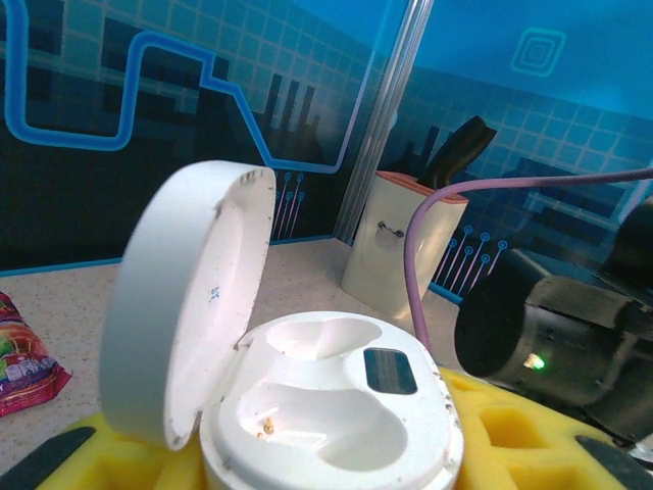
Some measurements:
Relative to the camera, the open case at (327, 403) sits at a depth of 62 mm.
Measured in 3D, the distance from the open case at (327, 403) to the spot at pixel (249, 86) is 631 mm.
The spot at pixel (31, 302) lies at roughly 408 mm from the camera.
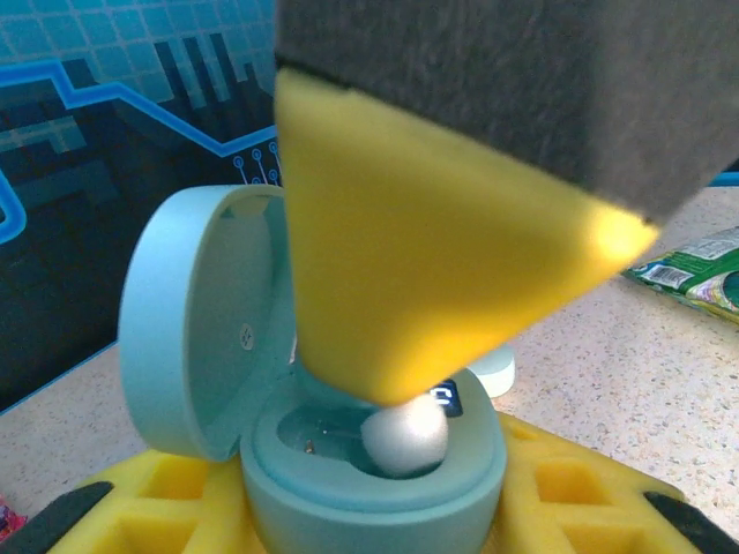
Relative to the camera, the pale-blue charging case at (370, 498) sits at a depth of 51 mm.
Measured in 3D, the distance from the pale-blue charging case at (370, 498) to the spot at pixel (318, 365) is 17 mm.
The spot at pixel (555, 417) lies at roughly 279 mm from the camera.
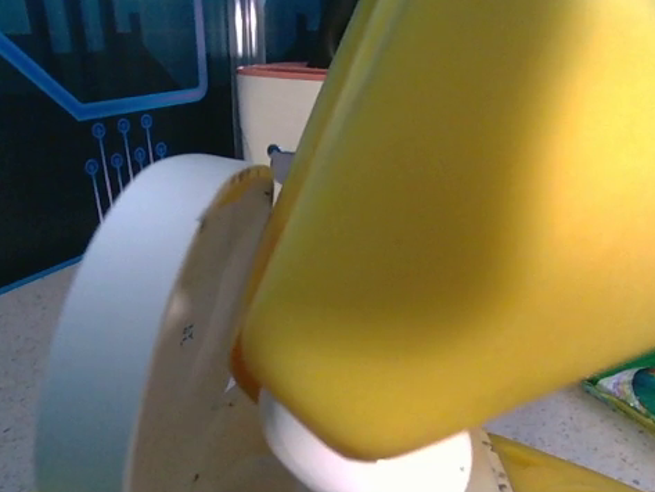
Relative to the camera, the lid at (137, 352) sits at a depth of 42 mm.
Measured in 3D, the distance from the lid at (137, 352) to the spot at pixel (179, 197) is 15 mm.
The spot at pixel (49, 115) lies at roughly 576 mm from the camera.
